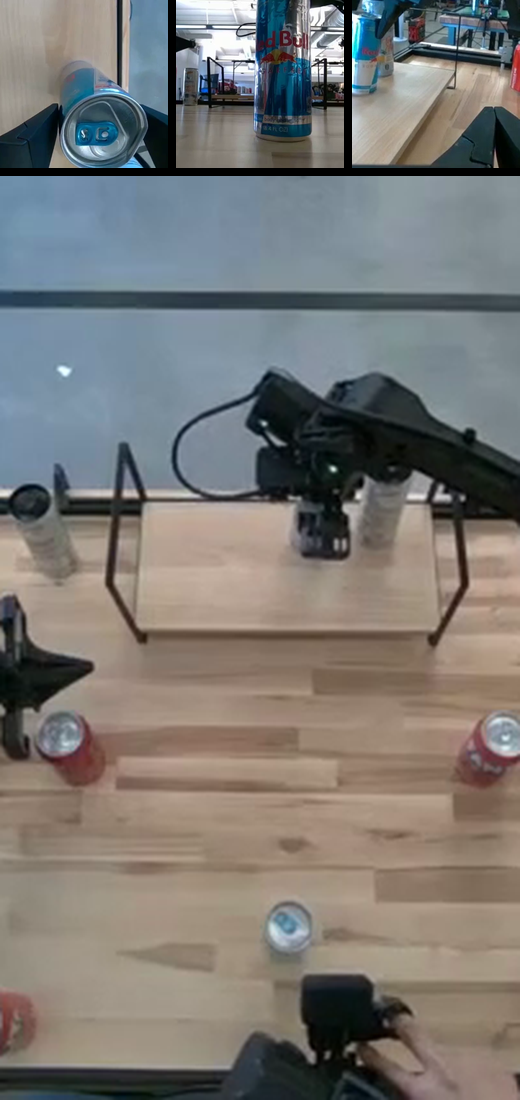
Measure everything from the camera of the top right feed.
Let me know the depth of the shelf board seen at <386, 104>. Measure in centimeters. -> 40.7 cm
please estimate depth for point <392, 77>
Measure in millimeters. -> 511 mm
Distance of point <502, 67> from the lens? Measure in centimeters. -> 72.2 cm
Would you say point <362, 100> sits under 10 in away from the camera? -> no
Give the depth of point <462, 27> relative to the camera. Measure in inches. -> 74.8 in
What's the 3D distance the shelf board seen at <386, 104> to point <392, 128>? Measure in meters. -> 0.074 m
